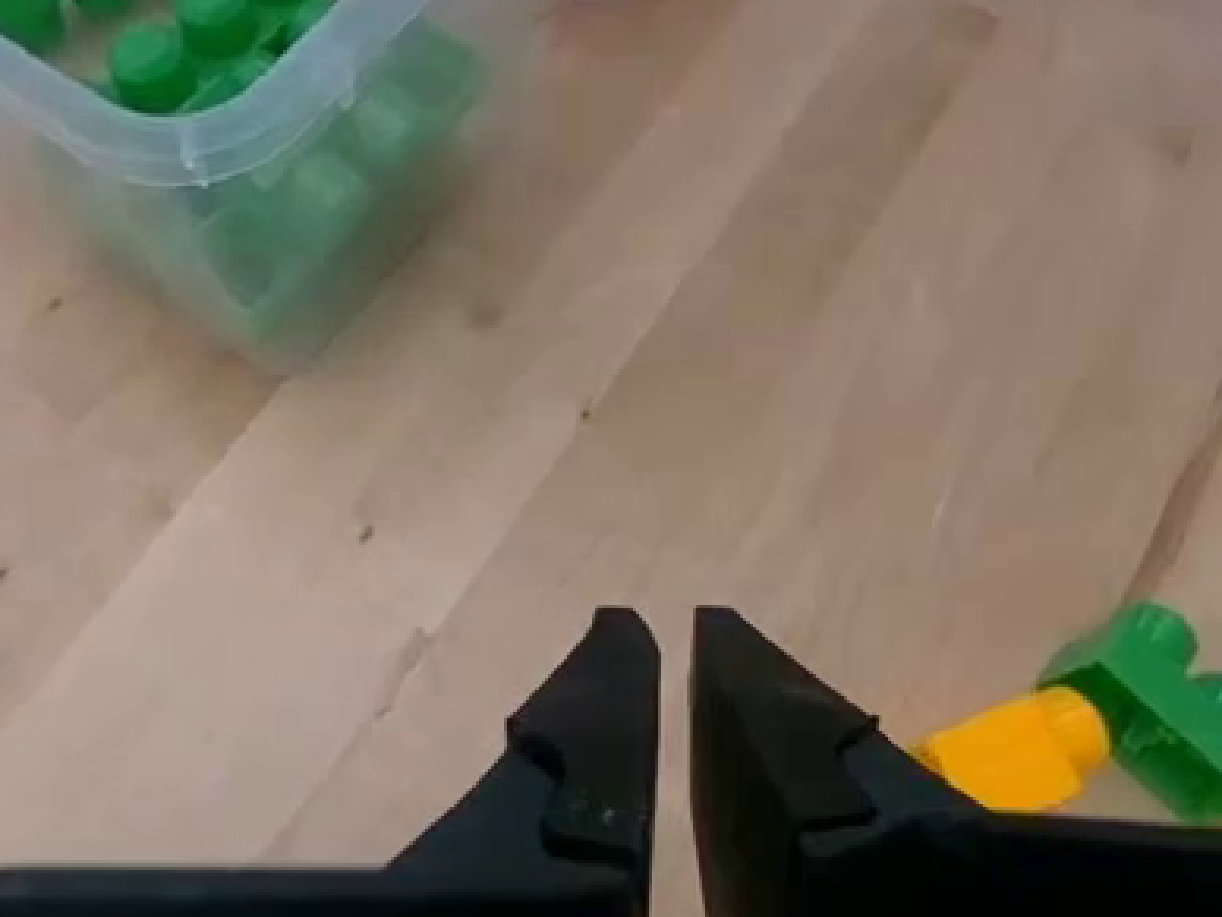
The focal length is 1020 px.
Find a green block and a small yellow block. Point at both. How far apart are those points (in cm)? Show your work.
Green block: at (1192, 723), depth ≈ 29.9 cm
Small yellow block: at (1015, 757), depth ≈ 29.4 cm
Offset in the image plane ≈ 5.6 cm
Depth offset = 29.9 - 29.4 = 0.5 cm
Total distance = √(offset in the image plane² + depth offset²) = √(5.6² + 0.5²) = 5.6 cm
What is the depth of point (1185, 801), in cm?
31.9
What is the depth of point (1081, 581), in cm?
34.6
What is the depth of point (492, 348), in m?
0.360
